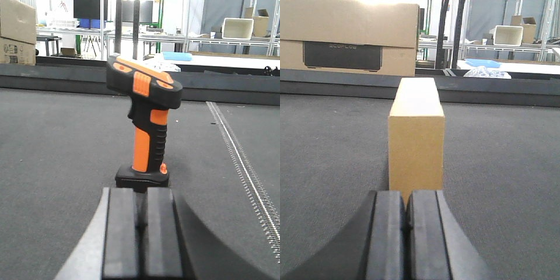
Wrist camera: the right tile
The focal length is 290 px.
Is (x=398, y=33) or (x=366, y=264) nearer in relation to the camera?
(x=366, y=264)

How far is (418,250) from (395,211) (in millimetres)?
18

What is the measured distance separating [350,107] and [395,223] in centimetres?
75.6

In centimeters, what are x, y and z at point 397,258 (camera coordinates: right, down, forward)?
(-0.7, 3.5, 8.7)

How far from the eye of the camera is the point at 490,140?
66.2 centimetres

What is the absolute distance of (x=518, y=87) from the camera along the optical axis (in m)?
0.965

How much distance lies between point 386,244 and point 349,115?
2.276 ft

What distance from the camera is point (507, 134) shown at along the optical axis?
713mm

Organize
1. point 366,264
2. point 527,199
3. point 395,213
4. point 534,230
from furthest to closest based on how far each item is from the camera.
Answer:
point 527,199
point 534,230
point 395,213
point 366,264

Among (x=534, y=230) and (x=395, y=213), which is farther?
(x=534, y=230)

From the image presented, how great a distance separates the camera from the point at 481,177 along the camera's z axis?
497 mm

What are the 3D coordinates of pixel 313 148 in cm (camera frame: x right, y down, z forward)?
(-20.4, 1.7, 54.6)

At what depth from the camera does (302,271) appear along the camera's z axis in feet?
0.249

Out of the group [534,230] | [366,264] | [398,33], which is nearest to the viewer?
[366,264]

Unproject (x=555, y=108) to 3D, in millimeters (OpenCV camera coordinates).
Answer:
(434, -102, 963)

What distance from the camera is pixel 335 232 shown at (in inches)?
13.28

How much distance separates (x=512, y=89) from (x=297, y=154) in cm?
71.9

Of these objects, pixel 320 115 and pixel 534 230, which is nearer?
pixel 534 230

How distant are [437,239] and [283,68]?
3.148ft

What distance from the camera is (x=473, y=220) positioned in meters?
0.386

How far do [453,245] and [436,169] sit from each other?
0.203 meters

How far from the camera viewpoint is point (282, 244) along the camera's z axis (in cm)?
31.3

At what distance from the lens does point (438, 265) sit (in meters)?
0.085
